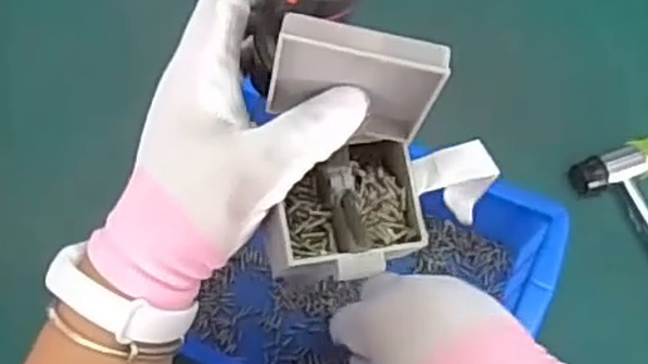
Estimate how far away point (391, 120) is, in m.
0.282
